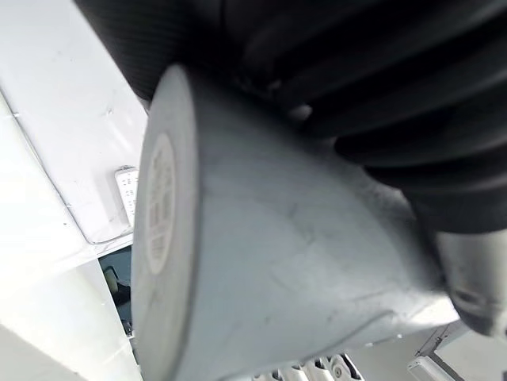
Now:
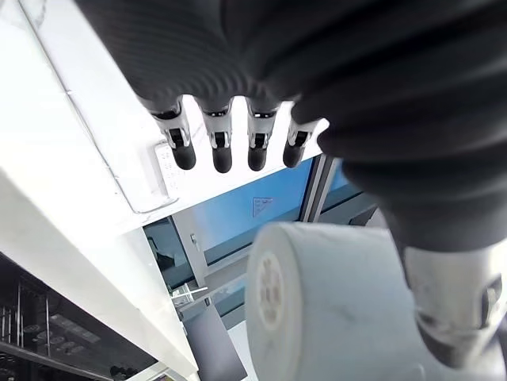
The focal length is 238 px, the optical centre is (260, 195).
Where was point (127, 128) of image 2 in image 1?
[84, 153]
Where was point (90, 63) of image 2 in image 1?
[44, 84]
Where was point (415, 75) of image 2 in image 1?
on the gripper
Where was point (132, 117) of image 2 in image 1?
[90, 141]
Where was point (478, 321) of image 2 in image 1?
moved
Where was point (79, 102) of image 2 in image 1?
[28, 124]
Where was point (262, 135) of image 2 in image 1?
moved
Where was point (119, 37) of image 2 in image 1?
on the gripper
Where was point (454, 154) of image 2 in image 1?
on the gripper
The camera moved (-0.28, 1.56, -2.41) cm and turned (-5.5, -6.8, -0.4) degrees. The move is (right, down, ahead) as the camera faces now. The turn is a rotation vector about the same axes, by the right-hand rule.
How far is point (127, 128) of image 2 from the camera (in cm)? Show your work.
Same point in image 1: (84, 153)
Lens distortion: small
With the camera's turn undone = (84, 153) rotated by (5.5, 6.8, 0.4) degrees = (122, 132)
Disparity in x = 122 − 127 = -5 px, too small to triangulate
Estimated depth ≈ 67.5 cm
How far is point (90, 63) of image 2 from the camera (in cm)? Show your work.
Same point in image 1: (44, 84)
Lens distortion: small
With the camera's turn undone = (44, 84) rotated by (5.5, 6.8, 0.4) degrees = (83, 66)
Disparity in x = 83 − 90 = -7 px, too small to triangulate
Estimated depth ≈ 54.3 cm
